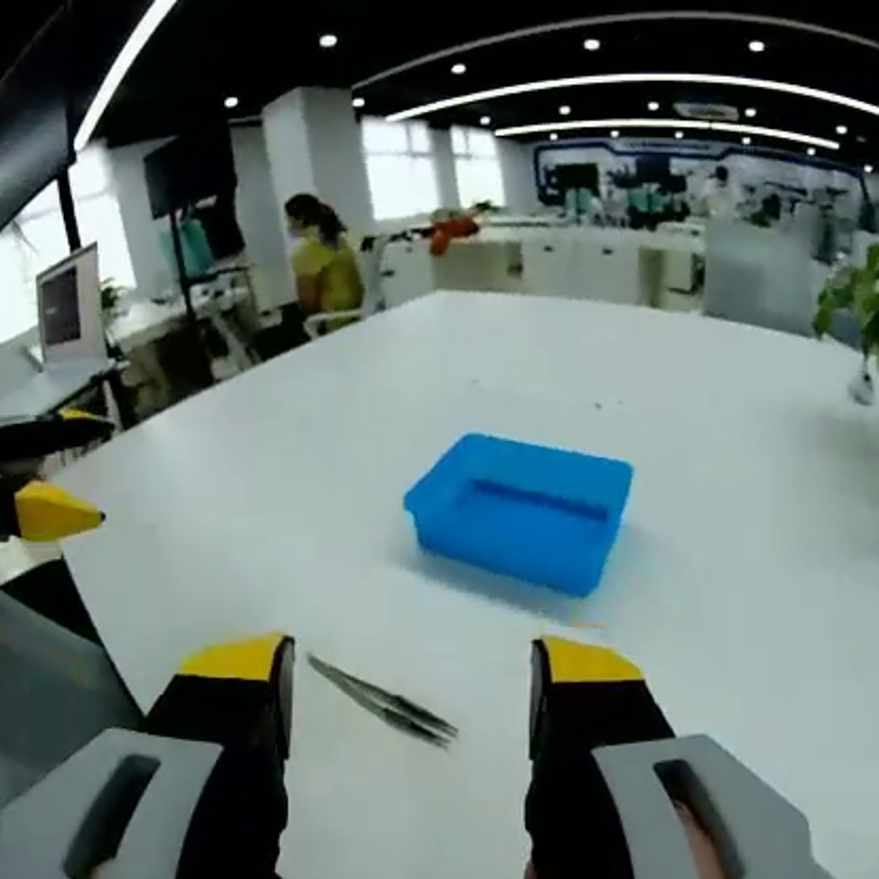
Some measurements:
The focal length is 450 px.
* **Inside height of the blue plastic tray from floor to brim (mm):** 49
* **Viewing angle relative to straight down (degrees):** 60
